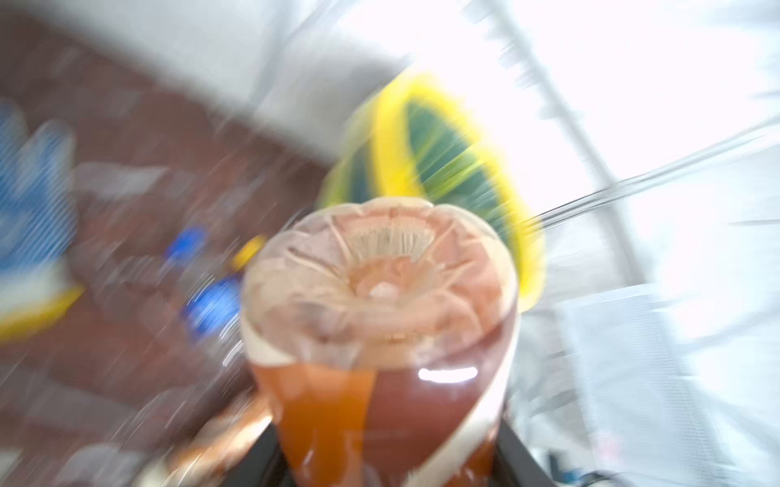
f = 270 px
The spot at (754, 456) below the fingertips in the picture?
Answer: Yes.
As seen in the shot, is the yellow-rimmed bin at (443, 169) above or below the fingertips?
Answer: Above.
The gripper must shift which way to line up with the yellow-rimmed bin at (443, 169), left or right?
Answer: Right.
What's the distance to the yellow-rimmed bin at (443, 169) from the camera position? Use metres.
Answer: 0.426 m.
